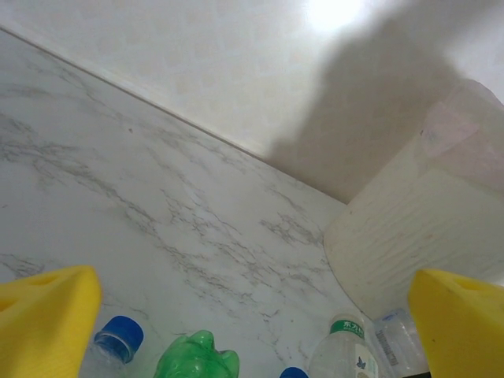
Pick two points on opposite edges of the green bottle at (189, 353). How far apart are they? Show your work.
Physical span ≈ 5.5 cm
Opposite edges: (164, 353), (236, 353)
Span in pixels = 236 - 164 = 72 px
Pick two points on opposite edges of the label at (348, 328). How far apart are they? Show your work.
Physical span ≈ 3.5 cm
Opposite edges: (332, 325), (363, 331)
Span in pixels = √((363 - 332)² + (331 - 325)²) = 32 px
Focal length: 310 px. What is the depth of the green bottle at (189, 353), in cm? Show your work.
Distance from the camera = focal length · physical span / span in pixels = 310 · 5.5 / 72 = 23.7 cm
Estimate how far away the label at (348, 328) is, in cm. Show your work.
Distance from the camera = focal length · physical span / span in pixels = 310 · 3.5 / 32 = 33.9 cm
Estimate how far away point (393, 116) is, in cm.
56.0
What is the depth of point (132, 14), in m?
0.432
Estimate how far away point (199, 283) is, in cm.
33.0
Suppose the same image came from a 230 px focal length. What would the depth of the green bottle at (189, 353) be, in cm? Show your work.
Distance from the camera = focal length · physical span / span in pixels = 230 · 5.5 / 72 = 17.6 cm
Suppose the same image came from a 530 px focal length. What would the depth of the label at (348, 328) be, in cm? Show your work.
Distance from the camera = focal length · physical span / span in pixels = 530 · 3.5 / 32 = 58.0 cm
